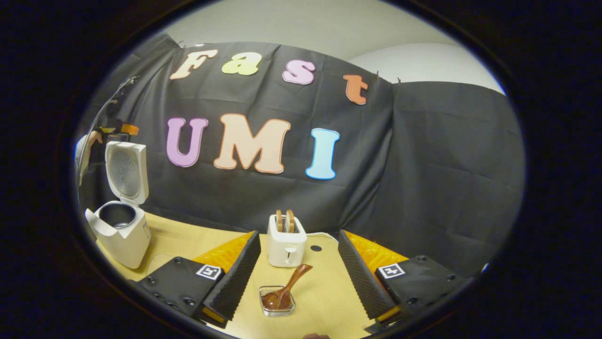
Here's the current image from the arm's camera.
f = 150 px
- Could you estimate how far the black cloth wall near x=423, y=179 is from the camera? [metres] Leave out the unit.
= 0.648
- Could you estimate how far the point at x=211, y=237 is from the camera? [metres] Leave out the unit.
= 0.529
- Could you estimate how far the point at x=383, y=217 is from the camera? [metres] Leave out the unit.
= 0.775
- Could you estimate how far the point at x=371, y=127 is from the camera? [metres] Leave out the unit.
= 0.877
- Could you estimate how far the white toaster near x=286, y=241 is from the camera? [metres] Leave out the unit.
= 0.424
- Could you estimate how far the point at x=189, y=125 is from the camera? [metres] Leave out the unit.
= 0.586
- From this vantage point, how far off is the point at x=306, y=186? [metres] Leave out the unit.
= 0.790
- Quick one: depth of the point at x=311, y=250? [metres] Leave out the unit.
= 0.589
